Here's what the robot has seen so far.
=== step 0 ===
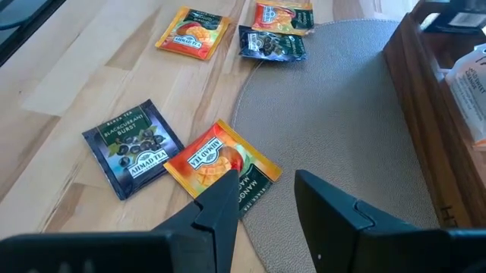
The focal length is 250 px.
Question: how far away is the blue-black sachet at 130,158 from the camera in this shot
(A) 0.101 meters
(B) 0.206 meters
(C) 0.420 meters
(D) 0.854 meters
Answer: B

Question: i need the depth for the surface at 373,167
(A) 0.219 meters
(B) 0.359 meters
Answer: A

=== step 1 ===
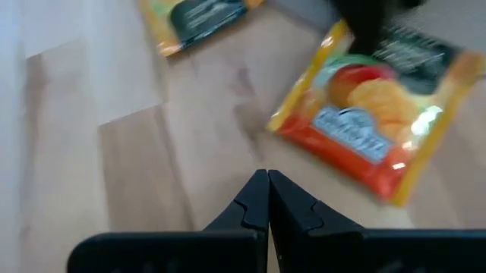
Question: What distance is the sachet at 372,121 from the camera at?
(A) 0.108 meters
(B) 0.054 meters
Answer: A

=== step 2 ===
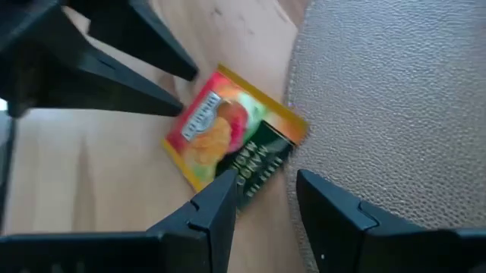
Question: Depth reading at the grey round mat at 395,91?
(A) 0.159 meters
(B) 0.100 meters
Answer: B

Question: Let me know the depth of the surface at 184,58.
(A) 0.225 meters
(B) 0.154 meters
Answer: B

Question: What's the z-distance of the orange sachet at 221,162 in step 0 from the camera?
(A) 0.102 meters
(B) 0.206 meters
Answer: B

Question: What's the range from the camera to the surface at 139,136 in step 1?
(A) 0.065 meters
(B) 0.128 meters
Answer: B

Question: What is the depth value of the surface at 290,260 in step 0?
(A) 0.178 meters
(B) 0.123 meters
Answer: A

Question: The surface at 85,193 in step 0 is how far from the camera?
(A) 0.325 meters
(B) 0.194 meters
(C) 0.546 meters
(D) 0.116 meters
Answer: B

